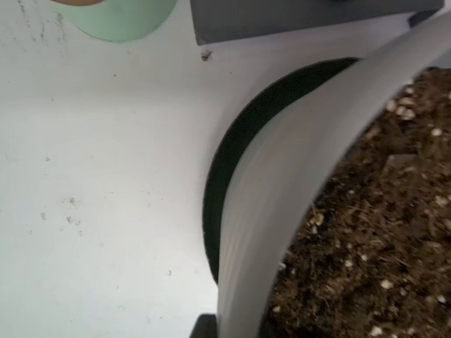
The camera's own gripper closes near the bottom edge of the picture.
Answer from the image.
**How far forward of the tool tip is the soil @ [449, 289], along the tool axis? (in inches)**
Looks like 1.5 inches.

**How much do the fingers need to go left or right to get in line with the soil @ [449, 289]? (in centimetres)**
About 10.4 centimetres right, I think.

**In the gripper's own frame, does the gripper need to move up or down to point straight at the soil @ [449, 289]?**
It's down in the gripper's frame.

